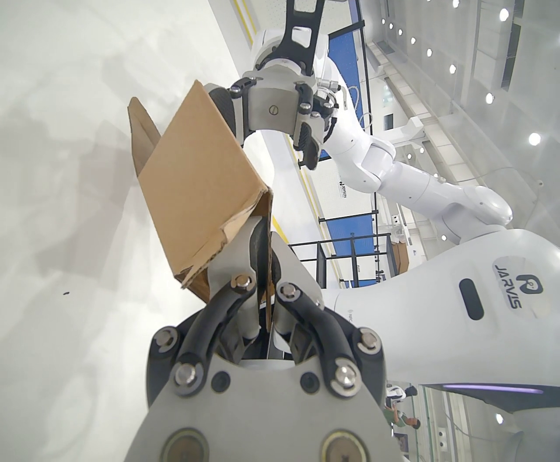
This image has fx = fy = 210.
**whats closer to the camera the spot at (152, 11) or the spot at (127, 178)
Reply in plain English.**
Closer: the spot at (127, 178)

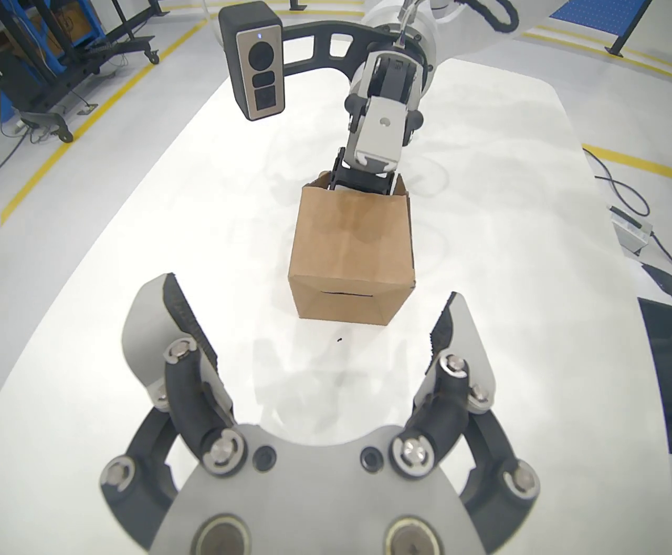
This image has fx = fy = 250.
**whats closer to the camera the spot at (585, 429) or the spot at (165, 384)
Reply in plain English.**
Closer: the spot at (165, 384)

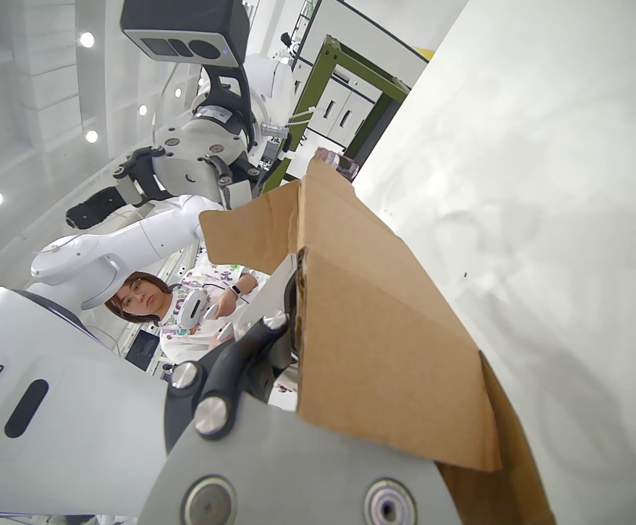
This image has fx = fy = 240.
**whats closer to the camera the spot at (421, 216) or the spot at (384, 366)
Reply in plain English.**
Closer: the spot at (384, 366)

